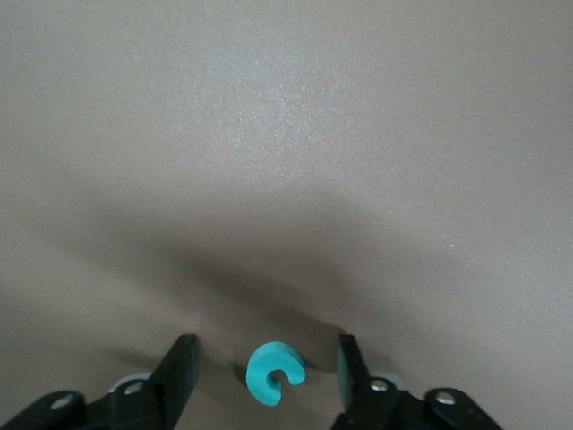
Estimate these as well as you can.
[request] Give me the range from the camera to point [289, 123]. In inches, please.
[reply] Roughly 5.6 inches from the viewpoint.
[request] how far between point [256, 117] and point [289, 123]
In inches, please.
[reply] Straight line: 0.5 inches.
[request] What distance separates point [362, 40] from the camera? In inches, please.
[reply] About 5.5 inches.
